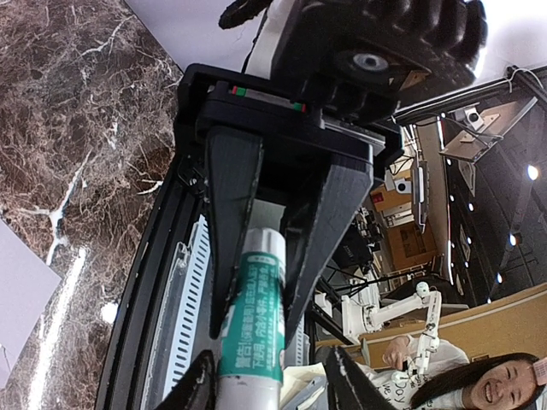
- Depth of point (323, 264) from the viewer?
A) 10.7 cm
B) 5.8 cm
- A
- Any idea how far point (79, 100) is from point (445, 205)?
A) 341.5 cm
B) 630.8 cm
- B
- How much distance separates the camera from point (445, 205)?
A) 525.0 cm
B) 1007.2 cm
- A
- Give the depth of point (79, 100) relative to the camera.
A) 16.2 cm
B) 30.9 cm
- B
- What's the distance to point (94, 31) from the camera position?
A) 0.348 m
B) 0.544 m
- A
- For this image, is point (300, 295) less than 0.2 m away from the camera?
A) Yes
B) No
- A
